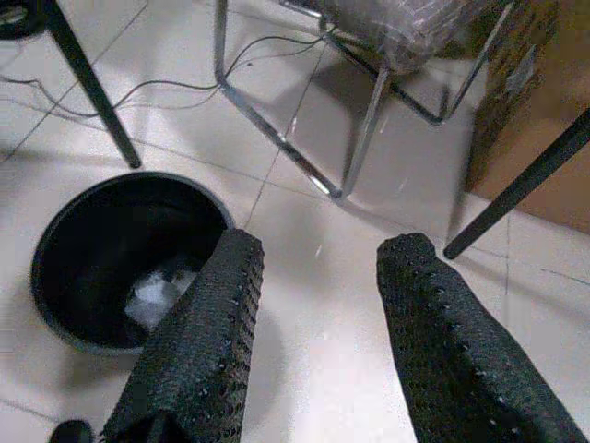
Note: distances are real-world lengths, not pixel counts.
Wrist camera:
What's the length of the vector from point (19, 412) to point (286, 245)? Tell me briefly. About 50.1 cm, straight-line.
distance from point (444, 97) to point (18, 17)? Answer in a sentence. It comes to 111.2 cm.
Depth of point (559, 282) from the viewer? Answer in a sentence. The camera is 74.0 cm from point (559, 282).
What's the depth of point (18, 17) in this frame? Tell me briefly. Depth: 97.1 cm.
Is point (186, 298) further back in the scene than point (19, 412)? No.
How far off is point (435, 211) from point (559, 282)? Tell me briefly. Close to 27.2 cm.
